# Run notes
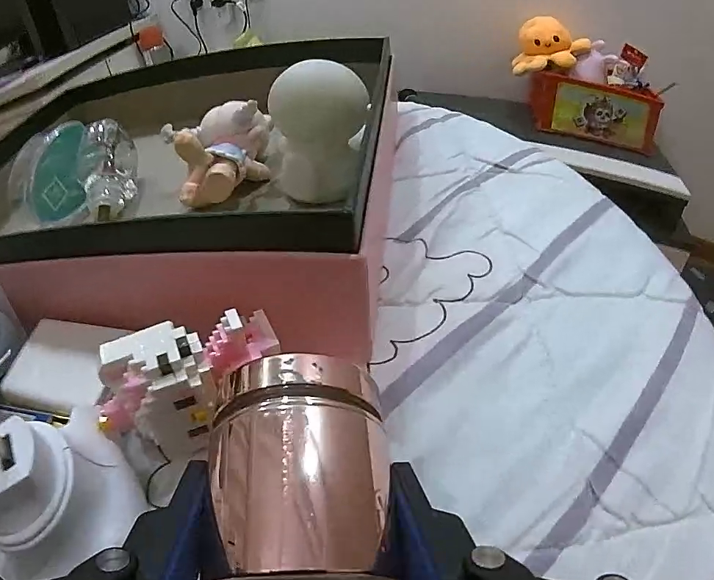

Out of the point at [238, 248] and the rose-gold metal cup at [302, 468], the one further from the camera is the point at [238, 248].
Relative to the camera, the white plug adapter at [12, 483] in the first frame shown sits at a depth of 7.2 cm.
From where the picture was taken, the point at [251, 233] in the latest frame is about 12.3 cm away.
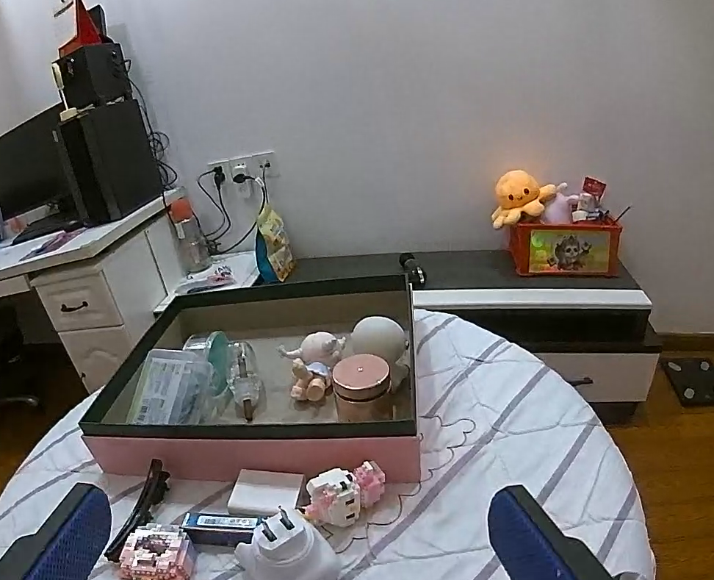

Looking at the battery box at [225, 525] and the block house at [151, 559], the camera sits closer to the block house.
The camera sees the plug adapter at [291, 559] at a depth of 21.6 cm.
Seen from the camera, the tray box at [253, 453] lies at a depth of 30.3 cm.
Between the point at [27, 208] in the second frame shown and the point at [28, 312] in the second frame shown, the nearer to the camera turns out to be the point at [27, 208] in the second frame shown.
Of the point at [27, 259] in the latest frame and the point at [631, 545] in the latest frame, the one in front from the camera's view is the point at [631, 545] in the latest frame.
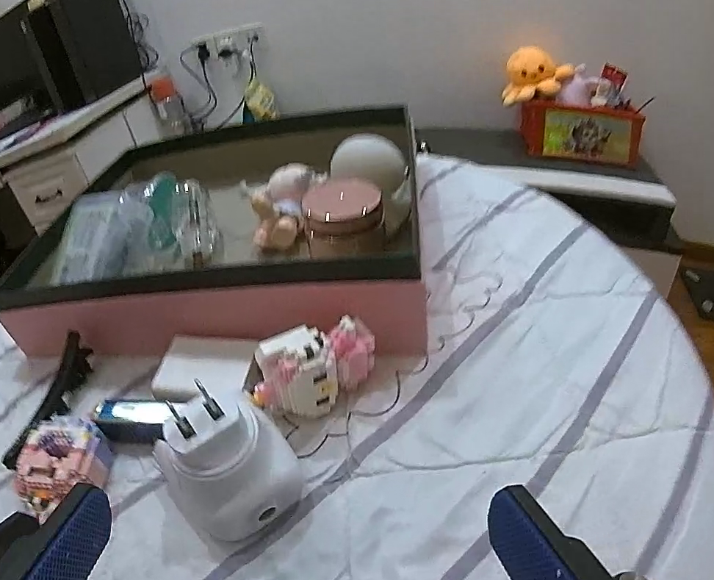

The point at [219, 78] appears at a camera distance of 128.7 cm.
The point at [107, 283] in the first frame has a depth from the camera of 14.0 cm.
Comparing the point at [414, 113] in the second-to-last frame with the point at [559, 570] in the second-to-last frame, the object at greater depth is the point at [414, 113] in the second-to-last frame.
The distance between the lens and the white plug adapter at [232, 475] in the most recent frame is 14.4 cm.
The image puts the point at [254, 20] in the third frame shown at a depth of 116.4 cm.
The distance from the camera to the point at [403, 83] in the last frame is 124.1 cm.
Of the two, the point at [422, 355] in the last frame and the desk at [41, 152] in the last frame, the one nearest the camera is the point at [422, 355] in the last frame.
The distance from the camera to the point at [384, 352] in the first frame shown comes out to 15.4 cm.
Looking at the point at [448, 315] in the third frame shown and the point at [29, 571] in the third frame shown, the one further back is the point at [448, 315] in the third frame shown.
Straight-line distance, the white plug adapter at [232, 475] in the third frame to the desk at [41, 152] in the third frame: 119.4 cm.
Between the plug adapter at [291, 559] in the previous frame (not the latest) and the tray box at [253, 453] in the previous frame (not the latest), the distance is 10.1 cm.
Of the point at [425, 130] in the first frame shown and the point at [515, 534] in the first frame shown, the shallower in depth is the point at [515, 534] in the first frame shown.
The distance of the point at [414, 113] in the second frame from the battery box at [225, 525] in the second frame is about 127.6 cm.
